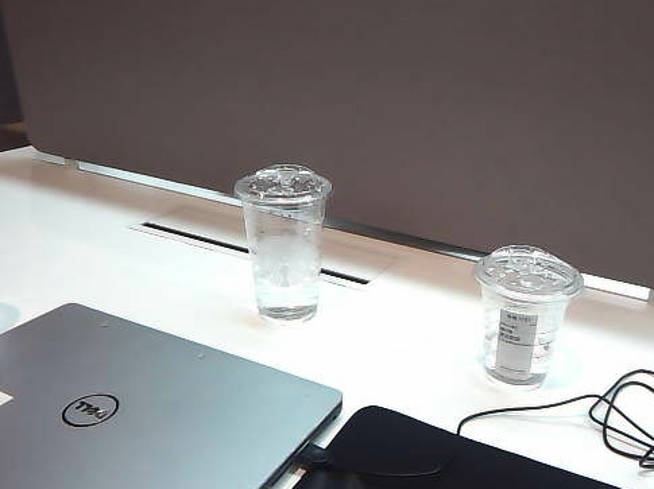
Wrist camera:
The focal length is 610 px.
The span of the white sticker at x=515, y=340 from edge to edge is 1.2 inches.
